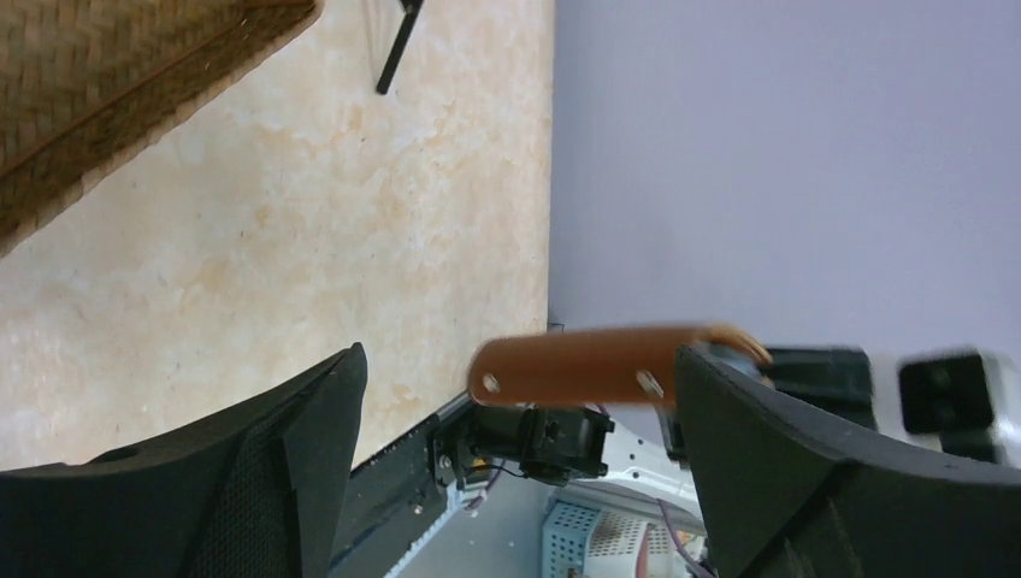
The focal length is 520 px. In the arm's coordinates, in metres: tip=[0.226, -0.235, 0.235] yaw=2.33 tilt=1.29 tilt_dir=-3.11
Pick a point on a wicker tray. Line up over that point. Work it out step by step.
Wicker tray: at (114, 65)
Going straight down, the gripper lands at: (79, 316)
Gap right in the picture ≈ 0.013 m
Gap up in the picture ≈ 0.115 m
Picture right, in the arm's axes = (cos(yaw), sin(yaw)) = (cos(2.33), sin(2.33)) = (-0.688, 0.725)
Picture up, in the arm's axes = (-sin(yaw), cos(yaw)) = (-0.725, -0.688)
Move = gap right × picture right + gap up × picture up = 0.013 × (-0.688, 0.725) + 0.115 × (-0.725, -0.688) = (-0.092, -0.070) m
New position = tip + move = (0.226, -0.235) + (-0.092, -0.070) = (0.134, -0.305) m
Length of the move = √((-0.092)² + (-0.070)²) = 0.116 m
Lined up to begin with (within 0.02 m)? 0.116 ≥ 0.02, so no
